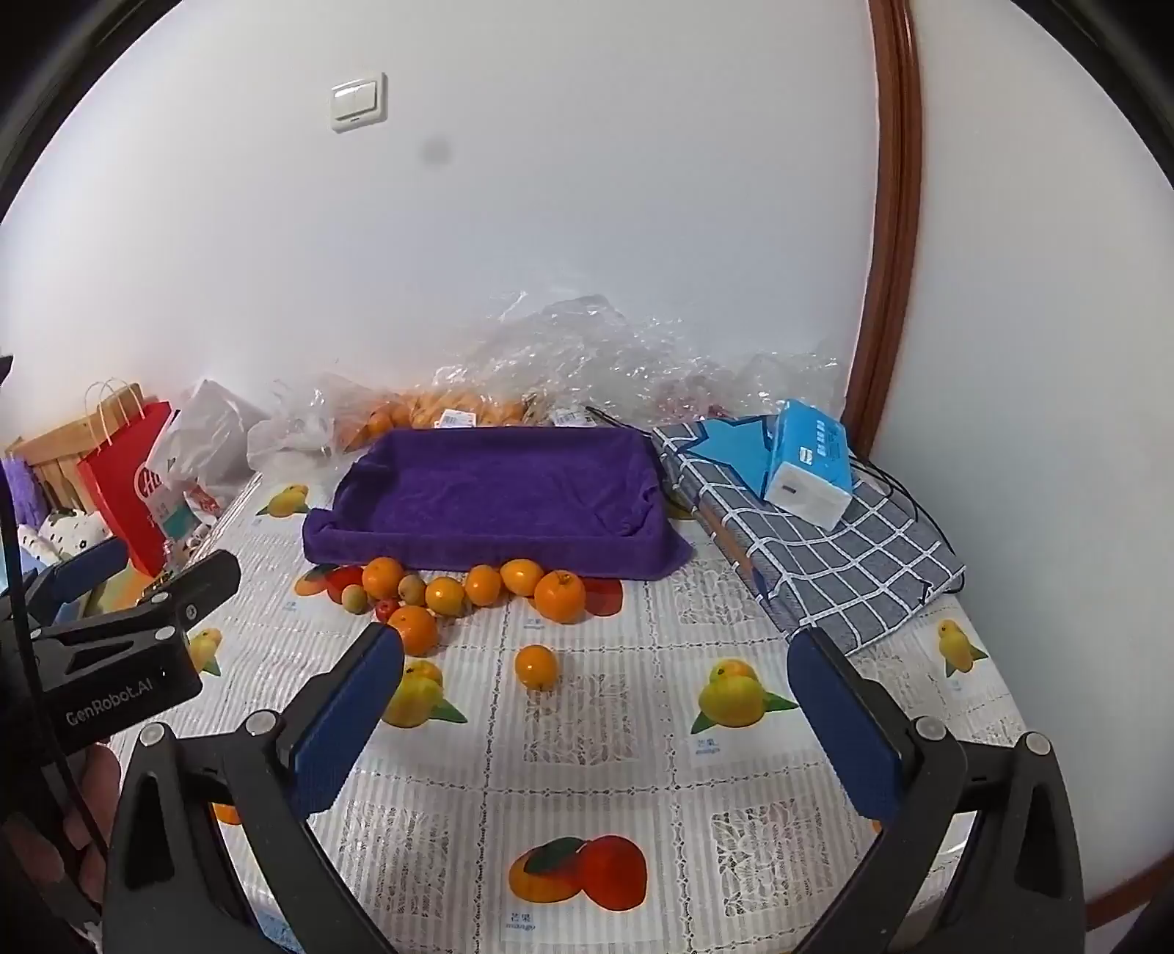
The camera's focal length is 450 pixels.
<question>What is the depth value of the orange at (560,597)? Report lengths in inches. Use a full sentence.</question>
<answer>The range from the camera to the orange at (560,597) is 13.9 in.</answer>
<question>Would you mind estimating how wide the orange at (560,597) is? Report lengths in inches. Use a full sentence.</question>
<answer>A gripper closing on the orange at (560,597) needs an opening of about 1.7 in.</answer>
<question>So how far away from us is the fruit-print cloth at (748,833) in this picture? Report lengths in inches. Use a full sentence.</question>
<answer>In this image, the depth of the fruit-print cloth at (748,833) is roughly 8.6 in.</answer>
<question>How far apart are the orange at (560,597) and the purple cloth at (450,498) in real space, point to point? Report lengths in inches. Use a full sentence.</question>
<answer>A straight line from the orange at (560,597) to the purple cloth at (450,498) would be 8.3 in long.</answer>
